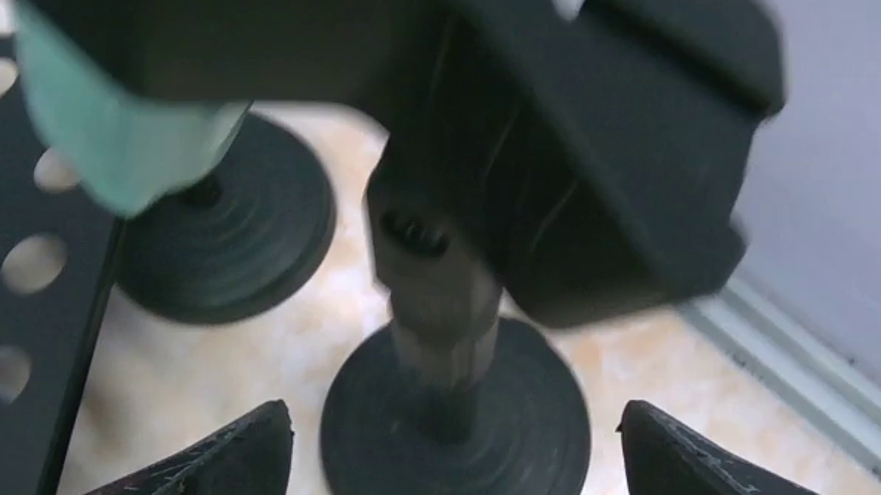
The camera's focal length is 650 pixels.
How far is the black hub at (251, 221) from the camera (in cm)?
29.0
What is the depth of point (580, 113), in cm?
6.6
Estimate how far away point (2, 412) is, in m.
0.204
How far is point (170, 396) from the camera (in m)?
0.275
